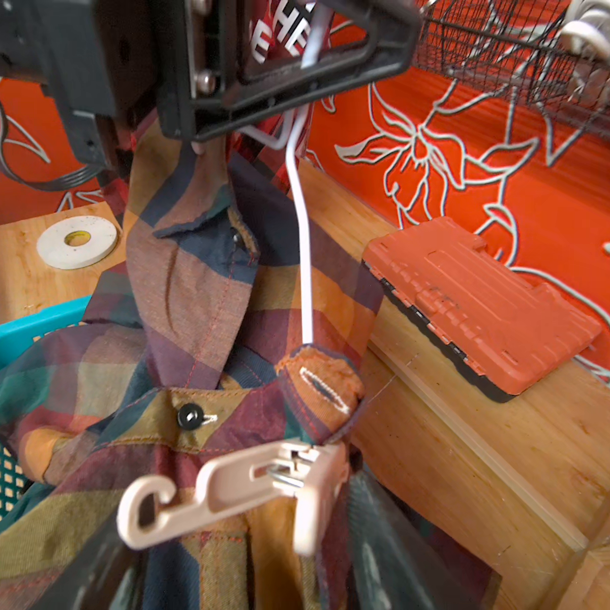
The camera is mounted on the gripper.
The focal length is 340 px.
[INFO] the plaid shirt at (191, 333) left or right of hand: Left.
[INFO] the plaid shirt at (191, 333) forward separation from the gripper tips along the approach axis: 9 cm.
